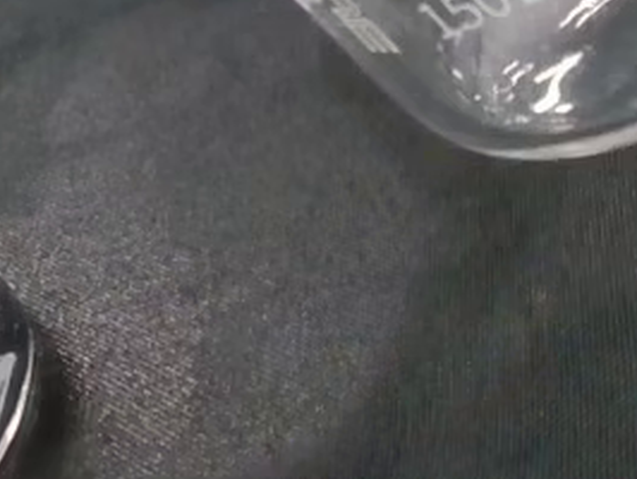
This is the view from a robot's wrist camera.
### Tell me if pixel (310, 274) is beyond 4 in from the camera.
yes

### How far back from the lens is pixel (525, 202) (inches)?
I'd say 7.6 in.

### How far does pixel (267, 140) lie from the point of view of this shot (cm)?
Roughly 22.6 cm from the viewpoint.

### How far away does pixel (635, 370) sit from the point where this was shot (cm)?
It's about 16.9 cm away.

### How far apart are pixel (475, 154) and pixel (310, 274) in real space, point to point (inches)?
About 1.1 in, straight-line.

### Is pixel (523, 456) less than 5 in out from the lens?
no

